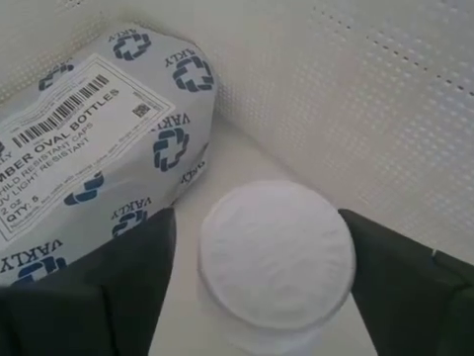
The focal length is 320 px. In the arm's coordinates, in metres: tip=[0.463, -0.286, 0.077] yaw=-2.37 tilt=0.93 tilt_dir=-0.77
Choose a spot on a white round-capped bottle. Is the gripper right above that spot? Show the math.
White round-capped bottle: at (276, 257)
Spot straight below the gripper: (258, 232)
Offset right in the picture ≈ 0.004 m
Offset up in the picture ≈ -0.011 m
Picture right, in the arm's axes = (cos(yaw), sin(yaw)) = (cos(-2.37), sin(-2.37)) = (-0.717, -0.697)
Picture up, in the arm's axes = (-sin(yaw), cos(yaw)) = (0.697, -0.717)
Move = offset right × picture right + offset up × picture up = 0.004 × (-0.717, -0.697) + (-0.011) × (0.697, -0.717) = (-0.011, 0.005) m
Goal = tip + move = (0.463, -0.286) + (-0.011, 0.005) = (0.452, -0.281) m
Distance to move = √((-0.011)² + 0.005²) = 0.012 m
Lined up (within 0.02 m)? 0.012 < 0.02, so yes
